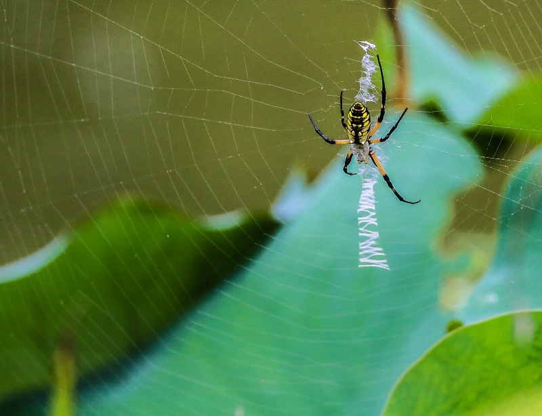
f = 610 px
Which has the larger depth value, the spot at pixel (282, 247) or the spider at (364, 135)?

spider at (364, 135)

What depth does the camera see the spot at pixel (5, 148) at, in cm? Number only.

20.9

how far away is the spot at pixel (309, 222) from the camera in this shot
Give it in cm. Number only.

16.8

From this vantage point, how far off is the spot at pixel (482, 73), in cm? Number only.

18.4

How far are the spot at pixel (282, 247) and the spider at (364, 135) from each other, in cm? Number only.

8.9

